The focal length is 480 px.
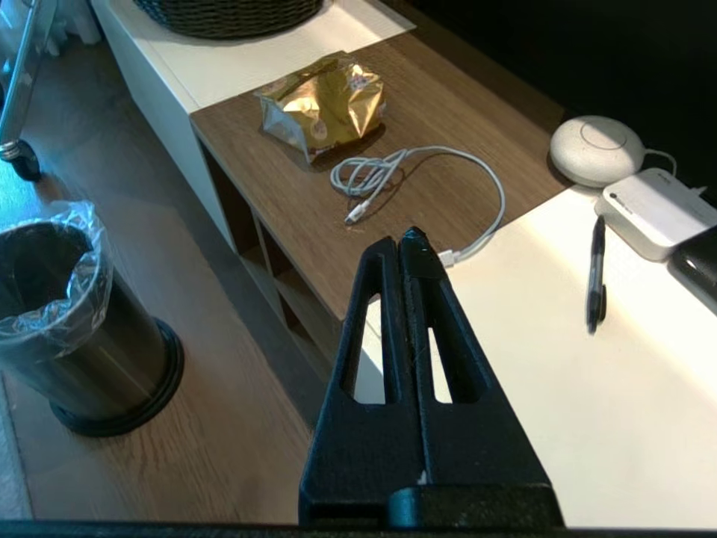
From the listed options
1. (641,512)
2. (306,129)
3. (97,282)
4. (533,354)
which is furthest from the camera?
(97,282)

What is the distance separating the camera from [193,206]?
1.098 m

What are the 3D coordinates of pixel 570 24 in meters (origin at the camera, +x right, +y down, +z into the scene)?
(0.265, -0.307, 0.598)

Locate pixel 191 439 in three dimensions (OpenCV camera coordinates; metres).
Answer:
(-0.276, 0.282, 0.788)

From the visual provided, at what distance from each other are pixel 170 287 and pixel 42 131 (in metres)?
0.681

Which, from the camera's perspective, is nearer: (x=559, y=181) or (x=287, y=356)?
(x=559, y=181)

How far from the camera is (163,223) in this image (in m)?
1.072

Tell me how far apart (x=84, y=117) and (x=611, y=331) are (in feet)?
4.528

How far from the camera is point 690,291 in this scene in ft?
1.528

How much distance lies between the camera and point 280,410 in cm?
81.4

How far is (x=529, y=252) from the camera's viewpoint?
498 millimetres

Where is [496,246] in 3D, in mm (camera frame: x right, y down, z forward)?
(143, -23, 502)

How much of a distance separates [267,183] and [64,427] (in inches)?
23.33

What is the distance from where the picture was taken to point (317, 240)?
508 millimetres

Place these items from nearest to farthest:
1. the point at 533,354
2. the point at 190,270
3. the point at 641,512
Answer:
the point at 641,512, the point at 533,354, the point at 190,270

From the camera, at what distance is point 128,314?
0.717m

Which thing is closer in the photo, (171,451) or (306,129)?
(306,129)

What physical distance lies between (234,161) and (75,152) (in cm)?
86.7

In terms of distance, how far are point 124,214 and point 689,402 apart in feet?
3.565

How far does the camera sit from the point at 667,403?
1.323 feet

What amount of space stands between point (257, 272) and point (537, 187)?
1.577ft

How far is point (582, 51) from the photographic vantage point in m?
0.602

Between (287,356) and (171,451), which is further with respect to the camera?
(287,356)
